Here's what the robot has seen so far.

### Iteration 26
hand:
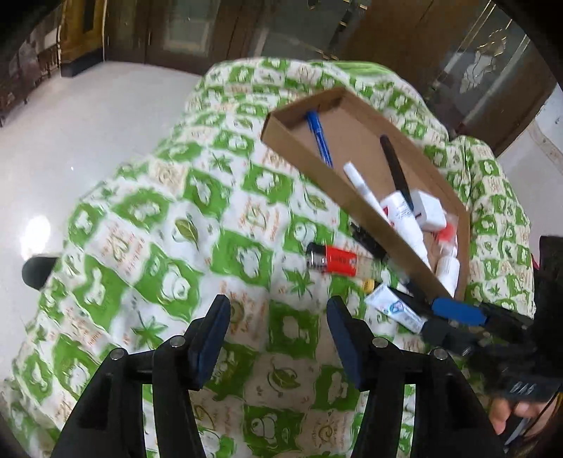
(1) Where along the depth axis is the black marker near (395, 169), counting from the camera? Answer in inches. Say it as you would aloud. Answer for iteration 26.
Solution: ten inches
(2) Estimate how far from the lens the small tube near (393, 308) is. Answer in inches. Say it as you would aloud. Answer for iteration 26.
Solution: seven inches

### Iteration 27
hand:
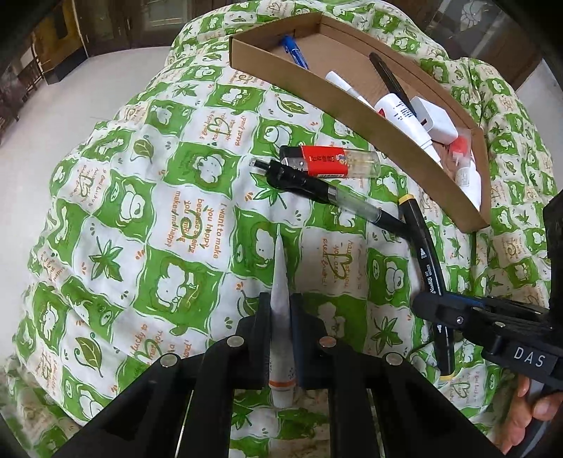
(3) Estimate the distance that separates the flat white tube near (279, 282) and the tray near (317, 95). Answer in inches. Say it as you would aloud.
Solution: six inches
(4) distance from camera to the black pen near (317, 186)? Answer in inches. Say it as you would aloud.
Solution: five inches
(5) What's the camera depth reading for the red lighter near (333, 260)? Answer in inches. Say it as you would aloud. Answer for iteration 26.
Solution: seven inches
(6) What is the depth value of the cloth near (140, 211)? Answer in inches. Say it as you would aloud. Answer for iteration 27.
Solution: four inches
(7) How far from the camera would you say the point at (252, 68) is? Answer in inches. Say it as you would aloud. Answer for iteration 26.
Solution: ten inches
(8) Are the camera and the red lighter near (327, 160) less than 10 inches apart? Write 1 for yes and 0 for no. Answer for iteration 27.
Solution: 1
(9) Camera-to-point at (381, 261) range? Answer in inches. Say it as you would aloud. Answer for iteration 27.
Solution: five inches
